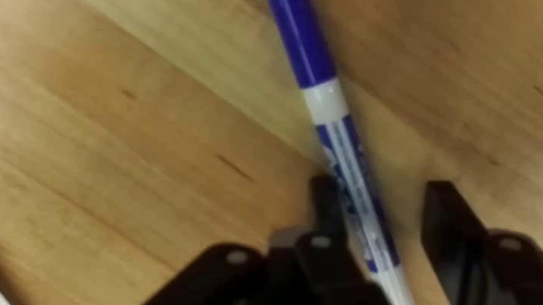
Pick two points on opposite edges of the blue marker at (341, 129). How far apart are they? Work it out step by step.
Real size: about 1.1 cm
Edge pixels: (319, 137), (354, 125)
Apparent size = sqrt((354 - 319)^2 + (137 - 125)^2) = 37 px
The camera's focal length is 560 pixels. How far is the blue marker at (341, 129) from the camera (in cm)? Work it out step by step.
Distance = focal length * real size / apparent size = 560 * 1.1 / 37 = 16.6 cm
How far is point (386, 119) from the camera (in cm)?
16.8
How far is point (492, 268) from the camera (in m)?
0.120
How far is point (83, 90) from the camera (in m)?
0.159
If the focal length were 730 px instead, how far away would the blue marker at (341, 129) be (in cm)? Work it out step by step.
Distance = focal length * real size / apparent size = 730 * 1.1 / 37 = 21.7 cm
